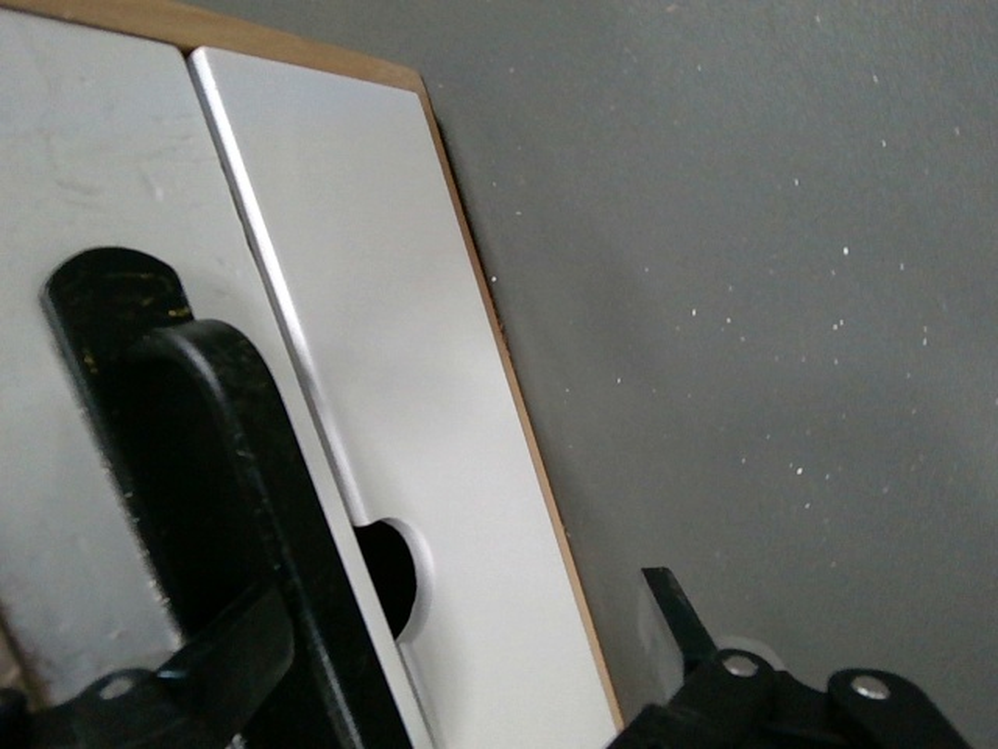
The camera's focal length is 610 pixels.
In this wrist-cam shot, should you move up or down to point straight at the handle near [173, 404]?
up

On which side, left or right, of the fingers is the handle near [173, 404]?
left

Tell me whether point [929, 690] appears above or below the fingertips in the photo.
below

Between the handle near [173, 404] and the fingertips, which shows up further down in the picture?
the fingertips

